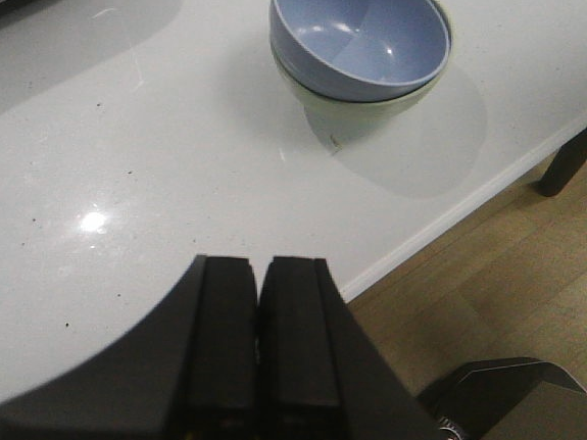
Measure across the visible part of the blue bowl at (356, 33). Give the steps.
Actual size ≈ 13.2 cm
Opposite edges: (271, 29), (446, 29)
Apparent size = 446 - 271 = 175 px
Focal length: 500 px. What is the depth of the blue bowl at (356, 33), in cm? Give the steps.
Distance = focal length × actual size / apparent size = 500 × 13.2 / 175 = 37.7 cm
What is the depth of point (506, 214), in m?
1.189
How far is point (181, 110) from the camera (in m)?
0.416
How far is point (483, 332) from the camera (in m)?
1.068
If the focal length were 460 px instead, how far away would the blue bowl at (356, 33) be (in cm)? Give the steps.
Distance = focal length × actual size / apparent size = 460 × 13.2 / 175 = 34.7 cm
